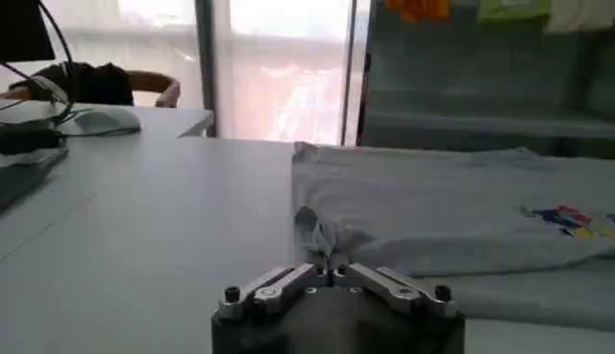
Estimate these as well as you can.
Which is farther from the spot the photo was taken from, the fabric at column 432, row 212 or the point at column 35, row 89? -> point at column 35, row 89
Which is farther from the spot the photo was taken from, the point at column 353, row 23 or the point at column 157, row 123? -> point at column 353, row 23
Which is farther from the spot the photo was taken from, the point at column 430, row 181 or the point at column 181, row 41? -> point at column 181, row 41
If I'm looking through this camera, how far away is the point at column 95, row 31 (feet)? Digits only. -> 5.1
At what distance from the camera does the point at column 309, row 60 appear (feet)? Digits only. -> 5.0
